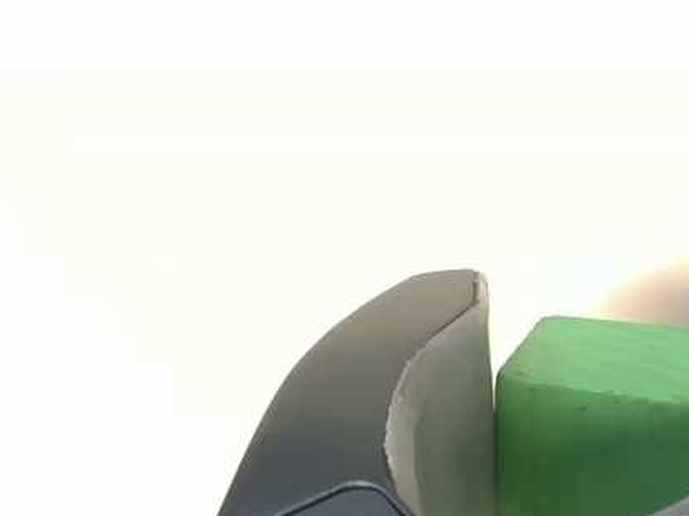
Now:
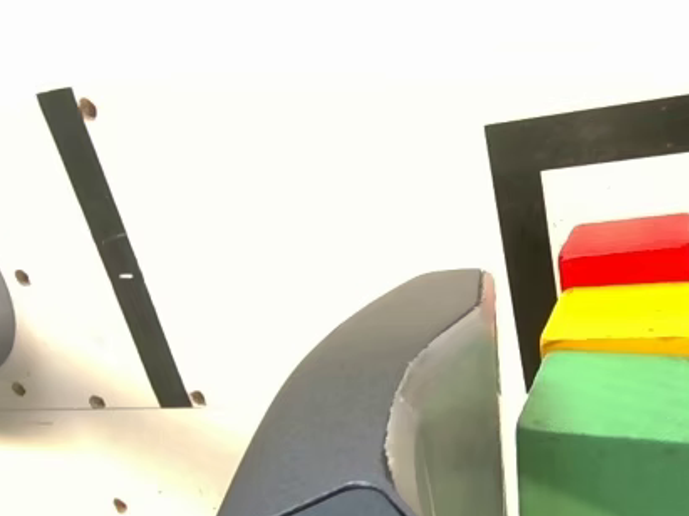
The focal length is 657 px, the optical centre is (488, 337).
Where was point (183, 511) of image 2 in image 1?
out of view
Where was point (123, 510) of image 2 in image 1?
out of view
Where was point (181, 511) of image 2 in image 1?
out of view
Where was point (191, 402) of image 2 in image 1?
out of view
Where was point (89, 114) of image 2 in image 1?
out of view
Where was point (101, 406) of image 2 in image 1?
out of view
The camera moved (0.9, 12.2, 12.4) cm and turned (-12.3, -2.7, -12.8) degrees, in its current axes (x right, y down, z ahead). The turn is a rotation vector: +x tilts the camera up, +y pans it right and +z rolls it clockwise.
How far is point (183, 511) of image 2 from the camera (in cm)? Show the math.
In image 1: out of view, so can't triangulate
Depth ≈ 35.0 cm
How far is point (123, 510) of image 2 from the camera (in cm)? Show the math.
In image 1: out of view, so can't triangulate
Depth ≈ 36.3 cm
